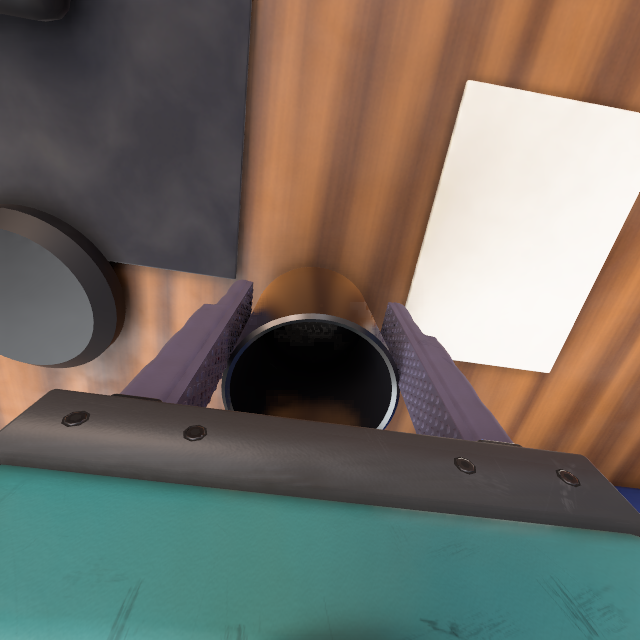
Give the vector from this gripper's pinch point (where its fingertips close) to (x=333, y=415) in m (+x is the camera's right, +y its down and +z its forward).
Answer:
(0.009, 0.066, -0.002)

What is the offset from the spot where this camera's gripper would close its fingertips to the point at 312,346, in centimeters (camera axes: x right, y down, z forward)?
(-0.5, 2.7, 4.3)

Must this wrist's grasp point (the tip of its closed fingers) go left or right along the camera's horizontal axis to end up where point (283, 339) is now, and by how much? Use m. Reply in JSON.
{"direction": "left", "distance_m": 0.027}

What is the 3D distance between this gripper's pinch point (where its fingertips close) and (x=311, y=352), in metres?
0.056

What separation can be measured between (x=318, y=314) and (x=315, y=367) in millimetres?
119

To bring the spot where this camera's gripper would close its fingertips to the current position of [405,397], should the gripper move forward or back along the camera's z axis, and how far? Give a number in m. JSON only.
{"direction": "back", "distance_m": 0.057}

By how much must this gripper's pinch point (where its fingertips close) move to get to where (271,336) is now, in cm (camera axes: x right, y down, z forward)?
(-3.5, 1.9, 3.9)

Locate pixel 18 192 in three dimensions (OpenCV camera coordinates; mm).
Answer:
(-194, -82, 213)

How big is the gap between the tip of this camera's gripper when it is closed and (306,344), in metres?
0.050

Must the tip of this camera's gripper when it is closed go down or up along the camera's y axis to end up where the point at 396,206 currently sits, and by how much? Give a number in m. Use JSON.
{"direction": "up", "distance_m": 0.070}

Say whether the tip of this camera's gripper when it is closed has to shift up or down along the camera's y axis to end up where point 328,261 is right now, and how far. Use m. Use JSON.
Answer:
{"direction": "up", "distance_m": 0.035}

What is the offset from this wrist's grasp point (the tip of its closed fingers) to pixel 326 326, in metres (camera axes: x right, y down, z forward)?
(0.006, 0.011, 0.037)

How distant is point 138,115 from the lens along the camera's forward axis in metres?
0.197

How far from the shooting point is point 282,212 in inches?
8.83

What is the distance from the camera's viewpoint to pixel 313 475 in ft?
0.210

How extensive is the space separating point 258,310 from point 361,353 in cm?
8.8

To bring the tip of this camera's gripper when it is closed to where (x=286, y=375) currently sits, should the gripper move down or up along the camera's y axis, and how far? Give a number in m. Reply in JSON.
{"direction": "down", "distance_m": 0.047}

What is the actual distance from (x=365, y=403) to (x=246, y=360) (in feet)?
0.247

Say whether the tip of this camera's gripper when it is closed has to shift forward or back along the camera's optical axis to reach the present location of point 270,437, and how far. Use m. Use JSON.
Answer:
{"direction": "back", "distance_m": 0.137}

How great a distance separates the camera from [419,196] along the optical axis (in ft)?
0.723
